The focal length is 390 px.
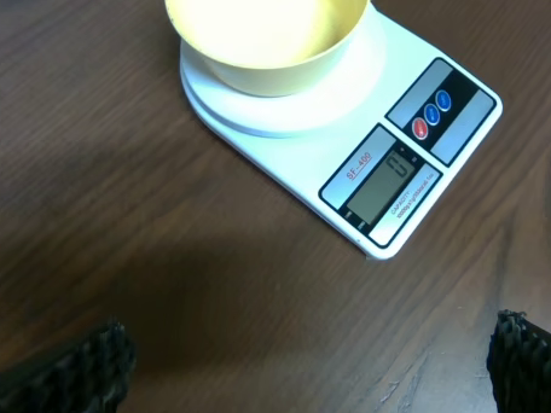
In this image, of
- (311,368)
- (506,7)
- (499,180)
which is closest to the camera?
(311,368)

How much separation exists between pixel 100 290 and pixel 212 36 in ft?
0.578

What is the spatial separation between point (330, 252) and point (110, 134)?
18.2 cm

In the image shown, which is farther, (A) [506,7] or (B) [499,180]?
(A) [506,7]

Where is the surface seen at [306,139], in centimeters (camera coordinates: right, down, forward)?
(2.1, -4.4, 25.8)

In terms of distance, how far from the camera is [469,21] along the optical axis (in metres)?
0.309

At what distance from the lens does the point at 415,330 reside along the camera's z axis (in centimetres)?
23.4

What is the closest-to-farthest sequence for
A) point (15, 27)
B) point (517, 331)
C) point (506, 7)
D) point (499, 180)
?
1. point (517, 331)
2. point (499, 180)
3. point (506, 7)
4. point (15, 27)

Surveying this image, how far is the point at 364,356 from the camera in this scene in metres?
0.231

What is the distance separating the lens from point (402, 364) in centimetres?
22.8

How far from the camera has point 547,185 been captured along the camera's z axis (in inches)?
10.11

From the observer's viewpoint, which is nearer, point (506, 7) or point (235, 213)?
point (235, 213)

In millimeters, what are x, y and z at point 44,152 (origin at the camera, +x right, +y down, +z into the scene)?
(-165, -39, 297)

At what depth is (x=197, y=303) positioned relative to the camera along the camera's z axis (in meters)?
0.251

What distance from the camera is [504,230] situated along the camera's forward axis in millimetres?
249

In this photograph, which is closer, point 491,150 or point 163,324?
point 163,324

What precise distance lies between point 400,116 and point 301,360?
171 mm

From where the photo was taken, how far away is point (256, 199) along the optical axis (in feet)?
0.889

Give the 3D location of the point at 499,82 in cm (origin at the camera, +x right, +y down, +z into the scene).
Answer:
(17.4, -9.6, 28.7)

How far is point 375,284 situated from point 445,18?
23.0cm

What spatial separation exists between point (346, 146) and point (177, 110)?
132 millimetres

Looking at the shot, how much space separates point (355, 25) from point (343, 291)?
15.6cm

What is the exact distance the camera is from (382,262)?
24.9cm
